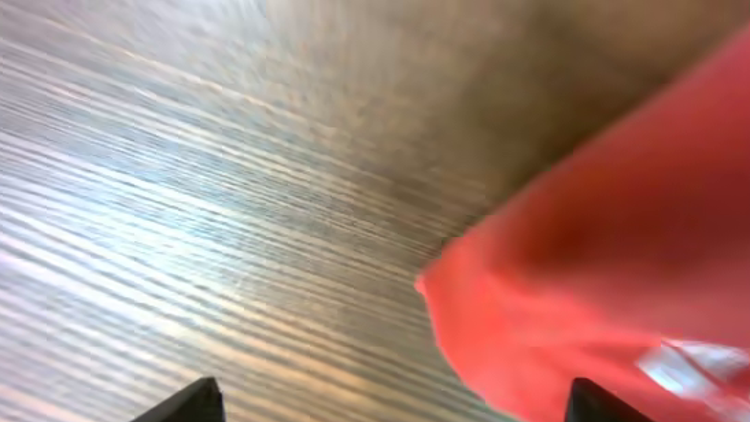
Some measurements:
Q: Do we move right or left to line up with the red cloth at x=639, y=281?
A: right
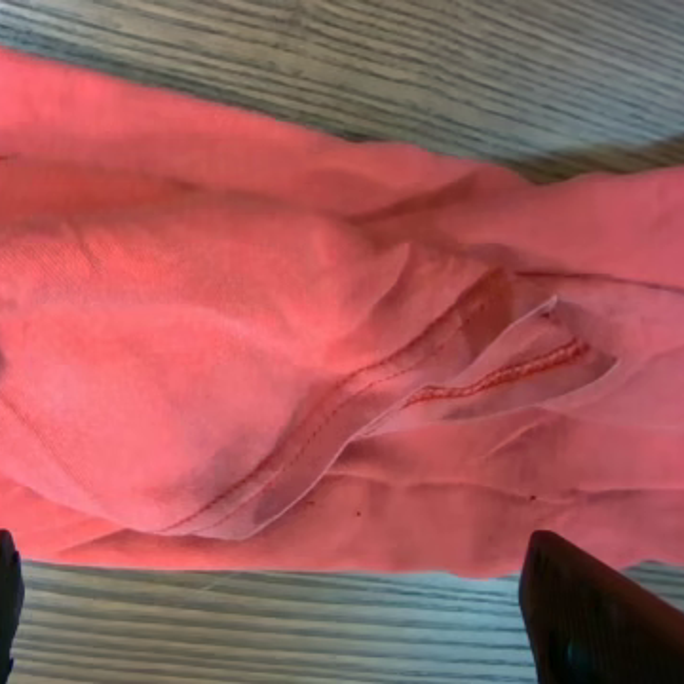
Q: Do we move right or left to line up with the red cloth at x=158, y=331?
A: left
